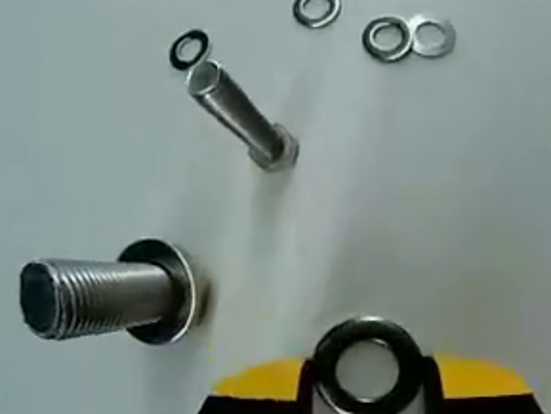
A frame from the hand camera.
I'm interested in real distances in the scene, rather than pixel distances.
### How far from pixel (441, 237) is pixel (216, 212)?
approx. 80mm

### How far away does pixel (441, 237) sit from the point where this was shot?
approx. 126mm

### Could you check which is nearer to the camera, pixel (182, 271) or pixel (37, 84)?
pixel (182, 271)

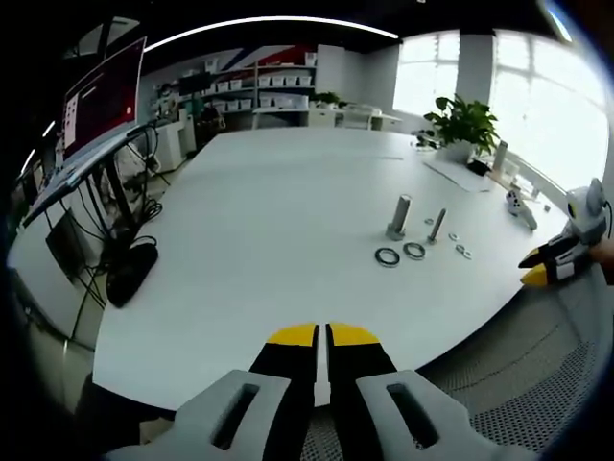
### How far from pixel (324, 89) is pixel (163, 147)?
approx. 3601mm

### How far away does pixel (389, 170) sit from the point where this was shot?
approx. 544mm

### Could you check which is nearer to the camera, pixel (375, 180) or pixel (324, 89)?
pixel (375, 180)

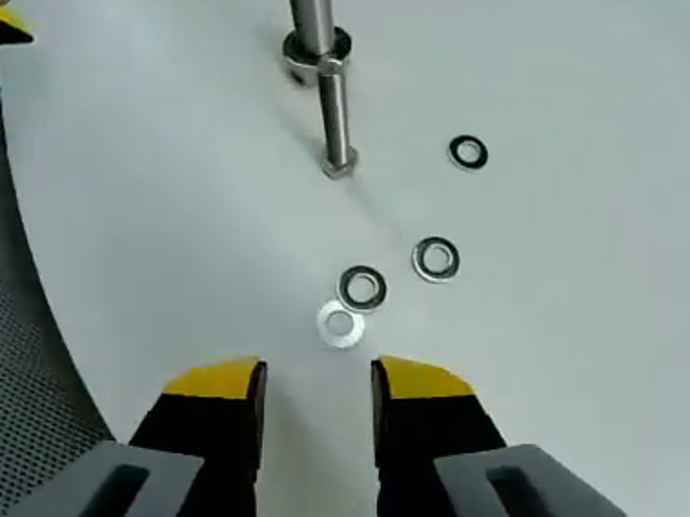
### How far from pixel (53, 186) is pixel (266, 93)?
approx. 138mm

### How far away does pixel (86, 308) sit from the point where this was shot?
approx. 152mm

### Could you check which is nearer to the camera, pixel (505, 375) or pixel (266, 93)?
pixel (505, 375)

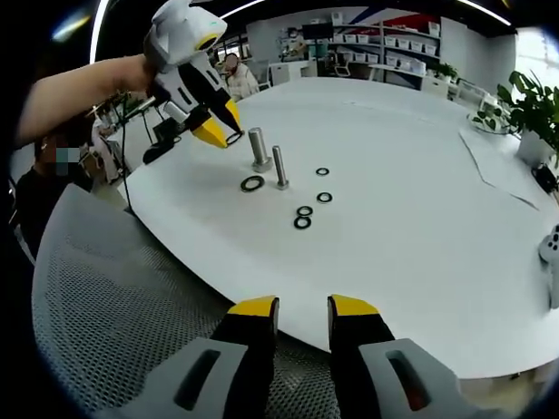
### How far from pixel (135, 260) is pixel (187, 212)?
approx. 114mm

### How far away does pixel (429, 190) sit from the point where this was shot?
approx. 209mm

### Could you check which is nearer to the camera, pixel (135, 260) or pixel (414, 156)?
pixel (135, 260)

